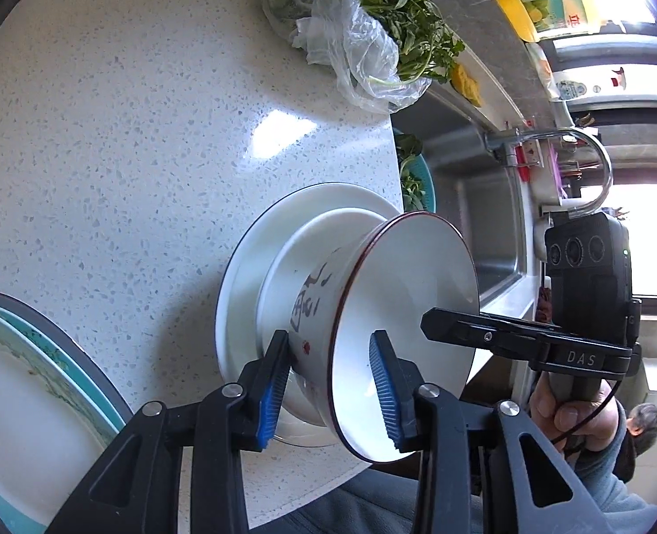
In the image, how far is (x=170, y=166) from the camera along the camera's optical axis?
0.159m

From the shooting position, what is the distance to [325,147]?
24.3cm

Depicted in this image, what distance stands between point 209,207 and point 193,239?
0.086 feet

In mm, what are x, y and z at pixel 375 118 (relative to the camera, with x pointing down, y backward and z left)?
(-179, -291, -56)

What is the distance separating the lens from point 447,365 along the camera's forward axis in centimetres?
16.5

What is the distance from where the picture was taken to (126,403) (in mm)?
138

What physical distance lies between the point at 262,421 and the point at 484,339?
0.136m

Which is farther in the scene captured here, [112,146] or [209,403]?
[112,146]

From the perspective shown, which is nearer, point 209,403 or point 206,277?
point 209,403

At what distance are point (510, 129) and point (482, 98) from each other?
0.148 metres

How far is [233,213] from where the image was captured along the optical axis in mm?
191

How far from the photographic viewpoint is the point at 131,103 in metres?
0.133

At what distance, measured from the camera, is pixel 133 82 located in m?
0.131

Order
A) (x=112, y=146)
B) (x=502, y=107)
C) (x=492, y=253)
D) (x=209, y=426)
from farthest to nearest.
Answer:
(x=492, y=253)
(x=502, y=107)
(x=112, y=146)
(x=209, y=426)

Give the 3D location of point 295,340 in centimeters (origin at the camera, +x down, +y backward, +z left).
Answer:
(3.2, -11.5, 1.4)

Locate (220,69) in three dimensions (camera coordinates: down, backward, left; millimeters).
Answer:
(-169, -175, 93)

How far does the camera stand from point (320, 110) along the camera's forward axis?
24.1 centimetres

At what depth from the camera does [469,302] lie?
0.164m

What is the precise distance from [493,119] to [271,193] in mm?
836

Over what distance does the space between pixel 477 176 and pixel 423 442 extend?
47.52 inches

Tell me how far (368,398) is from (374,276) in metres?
0.072

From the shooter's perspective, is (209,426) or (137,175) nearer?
(209,426)

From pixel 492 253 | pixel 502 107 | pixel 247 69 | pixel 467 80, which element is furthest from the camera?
pixel 492 253
